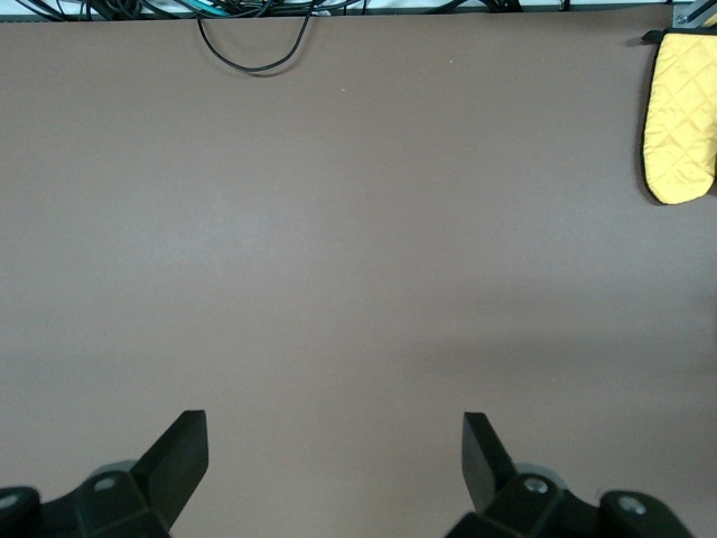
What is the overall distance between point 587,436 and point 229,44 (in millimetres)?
756

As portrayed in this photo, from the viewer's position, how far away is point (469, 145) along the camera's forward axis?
60.6 cm

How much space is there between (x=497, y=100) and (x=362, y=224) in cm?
25.7

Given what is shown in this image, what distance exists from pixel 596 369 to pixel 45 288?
0.80 m

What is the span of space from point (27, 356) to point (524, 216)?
744mm

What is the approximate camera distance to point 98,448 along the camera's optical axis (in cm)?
63.1

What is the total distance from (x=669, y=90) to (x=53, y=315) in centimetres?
91.9

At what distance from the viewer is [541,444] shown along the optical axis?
61.9 centimetres

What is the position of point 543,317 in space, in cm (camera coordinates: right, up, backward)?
(25.7, -6.2, -61.3)

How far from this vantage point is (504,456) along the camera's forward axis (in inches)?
4.68

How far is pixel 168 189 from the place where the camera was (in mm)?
616

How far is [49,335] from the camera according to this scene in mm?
625

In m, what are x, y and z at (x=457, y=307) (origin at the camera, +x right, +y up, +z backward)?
(0.135, -0.048, -0.613)

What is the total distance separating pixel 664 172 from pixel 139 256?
2.432ft

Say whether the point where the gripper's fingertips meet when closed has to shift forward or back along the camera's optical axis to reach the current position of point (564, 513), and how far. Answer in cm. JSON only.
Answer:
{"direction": "back", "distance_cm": 6.6}

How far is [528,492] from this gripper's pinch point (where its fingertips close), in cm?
8.1

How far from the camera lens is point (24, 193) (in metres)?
0.62

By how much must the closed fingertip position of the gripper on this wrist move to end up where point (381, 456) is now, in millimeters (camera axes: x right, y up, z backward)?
(38, -201, -459)

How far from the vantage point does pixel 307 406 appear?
0.62 metres

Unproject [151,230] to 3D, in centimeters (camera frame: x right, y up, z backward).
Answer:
(-30.1, 6.2, -61.8)

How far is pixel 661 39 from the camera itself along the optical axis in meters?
0.58

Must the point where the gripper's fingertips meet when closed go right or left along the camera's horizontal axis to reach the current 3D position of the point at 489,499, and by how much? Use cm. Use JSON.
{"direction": "right", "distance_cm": 4.5}
